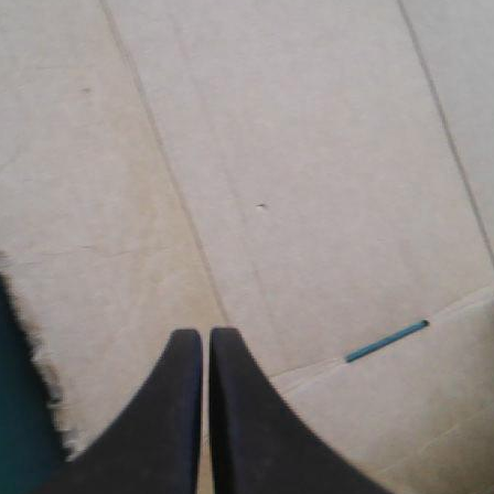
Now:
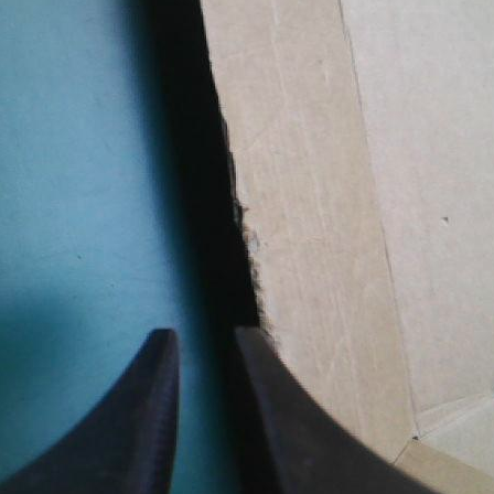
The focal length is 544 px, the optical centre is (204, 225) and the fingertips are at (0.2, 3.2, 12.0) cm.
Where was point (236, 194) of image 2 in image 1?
out of view
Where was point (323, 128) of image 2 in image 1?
[92, 148]
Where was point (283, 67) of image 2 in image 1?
[33, 104]
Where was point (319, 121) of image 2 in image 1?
[85, 143]
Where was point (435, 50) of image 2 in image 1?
[228, 53]
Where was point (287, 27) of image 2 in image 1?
[36, 68]
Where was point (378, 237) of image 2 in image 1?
[183, 233]
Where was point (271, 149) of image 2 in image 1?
[20, 177]
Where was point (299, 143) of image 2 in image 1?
[57, 167]
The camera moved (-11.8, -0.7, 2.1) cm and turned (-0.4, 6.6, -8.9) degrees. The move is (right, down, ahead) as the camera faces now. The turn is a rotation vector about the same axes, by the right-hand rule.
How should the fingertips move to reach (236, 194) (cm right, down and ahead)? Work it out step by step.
In image 1: out of view, so can't triangulate
Depth by eye: about 18.3 cm
Right of the camera = (x - centre x) * depth / focal length = (236 - 204) * 18.3 / 544 = 1.1 cm
Down from the camera = (y - centre y) * depth / focal length = (194 - 225) * 18.3 / 544 = -1.0 cm
Offset = (right, down, depth) - fingertips = (1.1, -1.0, 18.3) - (0.2, 3.2, 12.0) = (0.9, -4.2, 6.3) cm
Is that point where the fingertips would close? no
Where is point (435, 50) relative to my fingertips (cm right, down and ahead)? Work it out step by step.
In image 1: (228, 53)
Lens distortion: small
Without the rotation = (228, 53) rotated by (0.4, -6.6, 8.9) degrees = (192, 50)
Parallax in x = 192 - 435 = -243 px
Pixels from centre = 192 - 204 = -12 px
Depth = (focal length * move right - pixels from centre * move ahead) / parallax = (544 * (-11.8) - (-12) * 2.1) / (-243) = (-6419.2 - (-25.2)) / (-243) = -6394 / (-243) = 26.3 cm
Right of the camera: about 11.0 cm
Down from the camera: about -8.4 cm
Offset = (right, down, depth) - fingertips = (11.0, -8.4, 26.3) - (0.2, 3.2, 12.0) = (10.8, -11.6, 14.3) cm
Is that point where the fingertips would close? no
